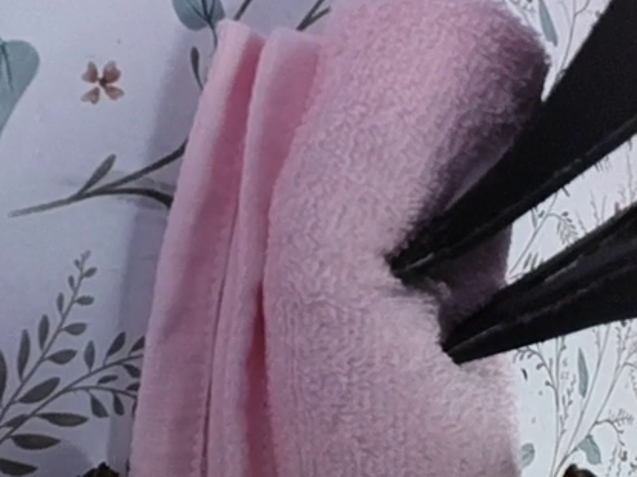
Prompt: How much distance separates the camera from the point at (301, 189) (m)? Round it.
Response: 0.10 m.

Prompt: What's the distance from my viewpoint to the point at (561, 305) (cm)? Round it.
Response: 8 cm.

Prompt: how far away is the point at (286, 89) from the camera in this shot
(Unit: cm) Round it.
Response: 11 cm.

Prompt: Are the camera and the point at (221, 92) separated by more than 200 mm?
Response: No.

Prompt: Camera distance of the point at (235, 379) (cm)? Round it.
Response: 10 cm.

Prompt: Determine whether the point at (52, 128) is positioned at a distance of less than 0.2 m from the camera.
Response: Yes.

